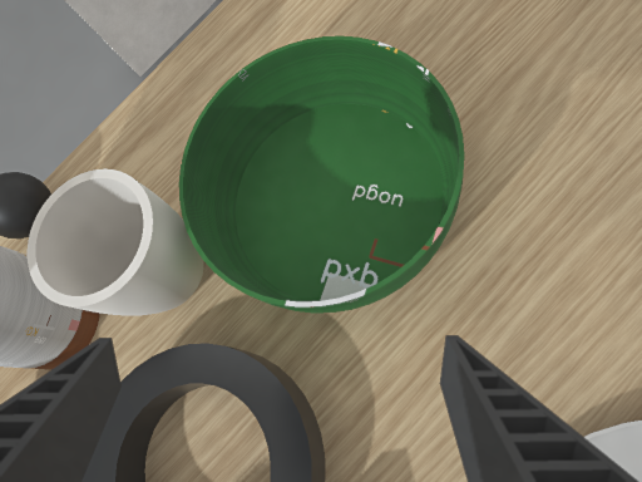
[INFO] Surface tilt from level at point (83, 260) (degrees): 85
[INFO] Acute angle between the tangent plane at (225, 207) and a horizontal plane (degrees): 71
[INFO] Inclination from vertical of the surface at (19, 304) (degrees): 0
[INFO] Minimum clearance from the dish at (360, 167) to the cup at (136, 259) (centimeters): 0.7
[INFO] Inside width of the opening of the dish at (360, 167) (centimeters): 12.7
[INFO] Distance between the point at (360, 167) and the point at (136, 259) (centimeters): 12.2
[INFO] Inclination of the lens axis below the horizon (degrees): 68
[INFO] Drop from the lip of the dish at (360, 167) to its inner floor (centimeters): 4.5
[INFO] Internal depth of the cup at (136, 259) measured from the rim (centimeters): 6.3
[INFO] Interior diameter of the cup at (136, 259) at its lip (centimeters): 5.5
